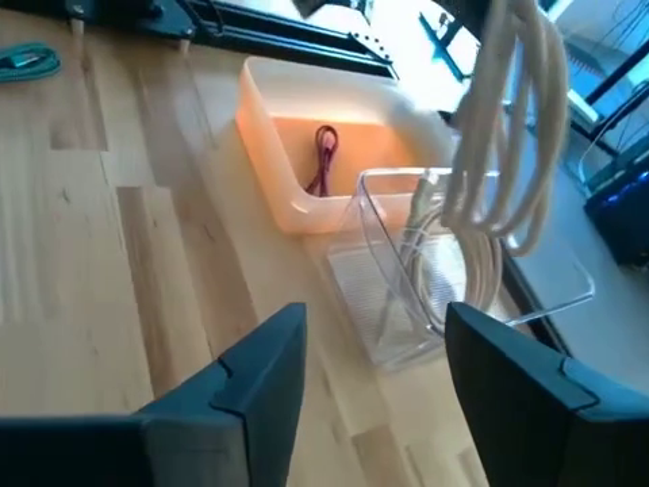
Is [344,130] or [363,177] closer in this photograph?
[363,177]

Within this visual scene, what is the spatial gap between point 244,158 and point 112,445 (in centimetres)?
44.5

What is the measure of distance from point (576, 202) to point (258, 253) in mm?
2931

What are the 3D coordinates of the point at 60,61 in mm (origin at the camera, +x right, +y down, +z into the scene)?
(-248, -171, 418)

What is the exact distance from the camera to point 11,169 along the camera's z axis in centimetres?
34.6

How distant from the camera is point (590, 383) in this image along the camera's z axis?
0.212ft

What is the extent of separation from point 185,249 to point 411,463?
0.836 feet

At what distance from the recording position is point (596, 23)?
373.1cm

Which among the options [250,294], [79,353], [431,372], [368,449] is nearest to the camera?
[79,353]

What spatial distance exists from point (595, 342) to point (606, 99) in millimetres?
2263

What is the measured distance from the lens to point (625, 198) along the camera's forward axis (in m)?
2.614

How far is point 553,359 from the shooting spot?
2.89 inches

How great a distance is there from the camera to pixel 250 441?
6.1cm

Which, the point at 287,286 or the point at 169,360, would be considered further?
the point at 287,286

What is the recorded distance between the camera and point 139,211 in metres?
0.374

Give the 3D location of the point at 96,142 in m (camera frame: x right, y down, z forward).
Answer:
(-0.201, -0.089, 0.393)

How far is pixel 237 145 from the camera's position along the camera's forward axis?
0.468 metres
